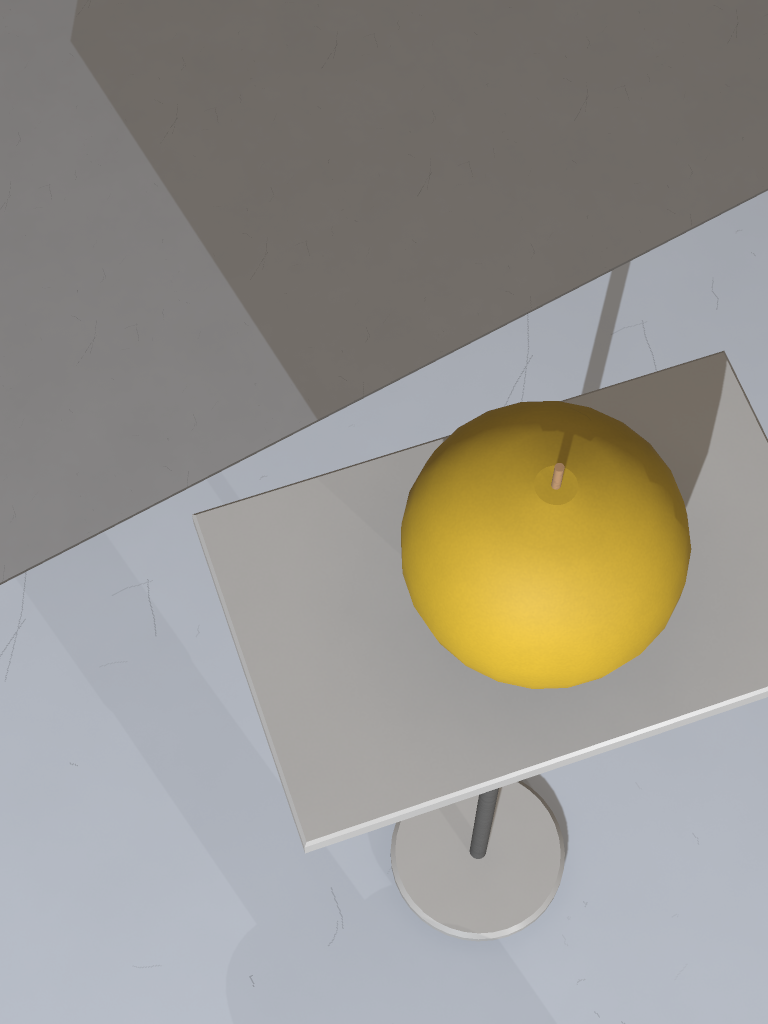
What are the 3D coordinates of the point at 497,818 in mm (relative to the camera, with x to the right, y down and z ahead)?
(49, 132, 824)

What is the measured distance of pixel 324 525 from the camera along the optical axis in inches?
22.22

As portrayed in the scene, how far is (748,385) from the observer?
3.040 ft

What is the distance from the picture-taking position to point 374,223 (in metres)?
1.829

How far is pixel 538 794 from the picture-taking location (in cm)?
83.1

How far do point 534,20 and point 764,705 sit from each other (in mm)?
1228

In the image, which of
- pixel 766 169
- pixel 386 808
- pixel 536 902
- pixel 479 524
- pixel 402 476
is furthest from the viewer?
pixel 766 169

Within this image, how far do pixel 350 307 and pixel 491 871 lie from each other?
1.036m

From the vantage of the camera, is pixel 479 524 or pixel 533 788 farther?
pixel 533 788

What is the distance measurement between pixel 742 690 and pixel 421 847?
0.304 metres

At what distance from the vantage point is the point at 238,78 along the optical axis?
190.2 centimetres

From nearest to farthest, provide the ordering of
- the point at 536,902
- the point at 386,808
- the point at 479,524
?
the point at 479,524
the point at 386,808
the point at 536,902

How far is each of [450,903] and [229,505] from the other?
303 mm

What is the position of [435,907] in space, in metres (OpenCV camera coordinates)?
(0.022, 0.167, 0.808)

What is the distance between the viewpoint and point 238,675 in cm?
86.1

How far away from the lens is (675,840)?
2.719ft

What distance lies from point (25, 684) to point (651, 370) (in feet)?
1.097

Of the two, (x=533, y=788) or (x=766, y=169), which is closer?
(x=533, y=788)

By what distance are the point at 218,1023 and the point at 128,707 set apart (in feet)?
0.479

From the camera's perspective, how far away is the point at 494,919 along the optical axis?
806 mm

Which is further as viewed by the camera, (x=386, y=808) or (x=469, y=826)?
(x=469, y=826)

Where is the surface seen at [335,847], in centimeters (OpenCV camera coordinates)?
(-2.1, 14.5, 82.7)

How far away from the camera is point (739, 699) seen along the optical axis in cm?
54.2
